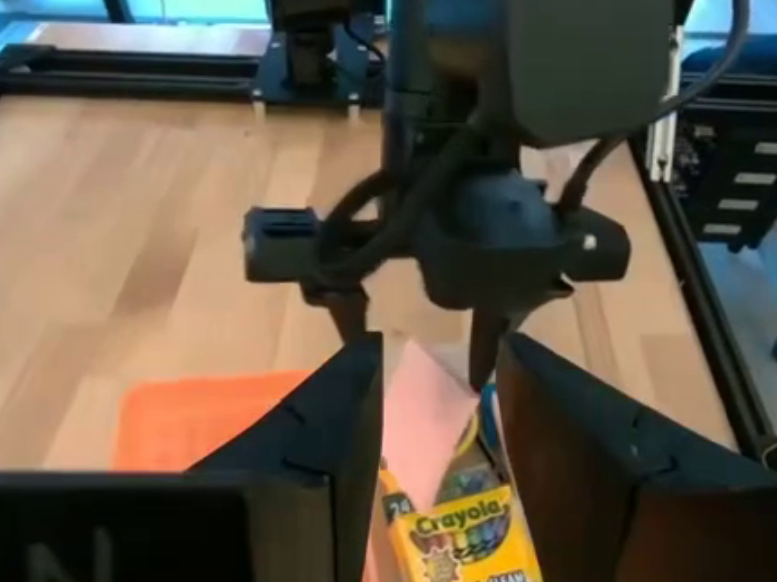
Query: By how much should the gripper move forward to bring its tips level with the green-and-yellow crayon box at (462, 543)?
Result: 15.0 cm
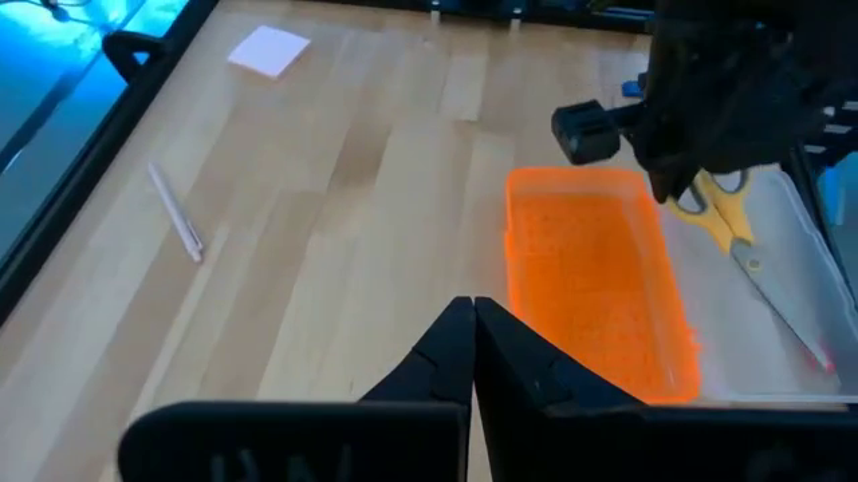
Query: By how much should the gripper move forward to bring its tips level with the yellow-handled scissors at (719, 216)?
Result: 23.1 cm
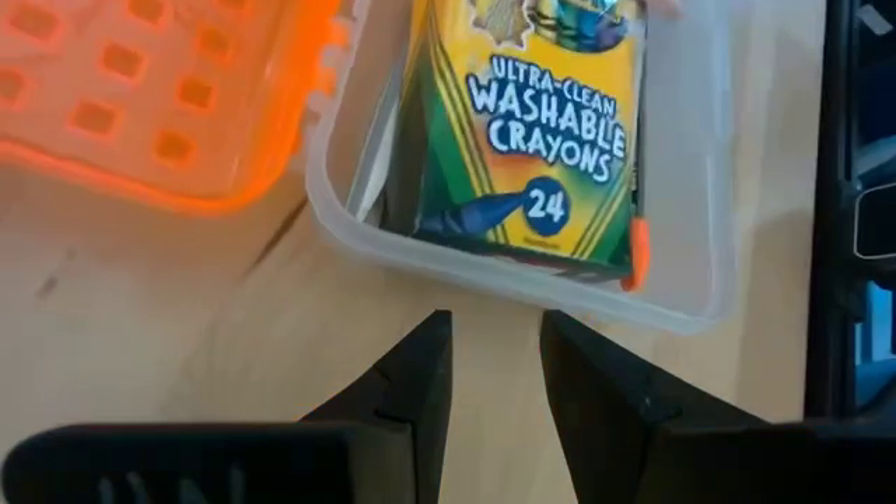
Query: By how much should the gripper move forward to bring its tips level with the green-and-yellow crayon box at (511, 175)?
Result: 2.3 cm
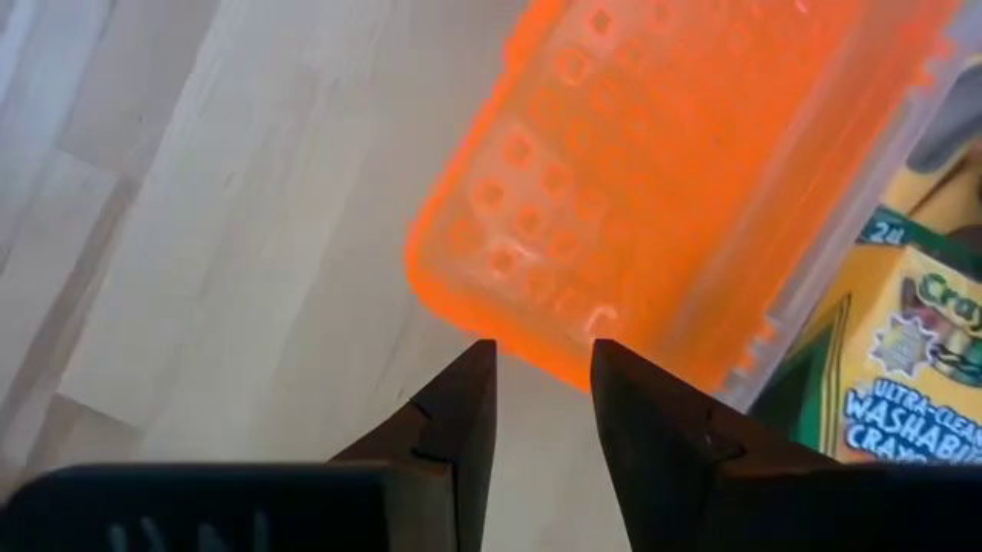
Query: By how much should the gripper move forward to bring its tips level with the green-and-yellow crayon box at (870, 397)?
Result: 8.9 cm
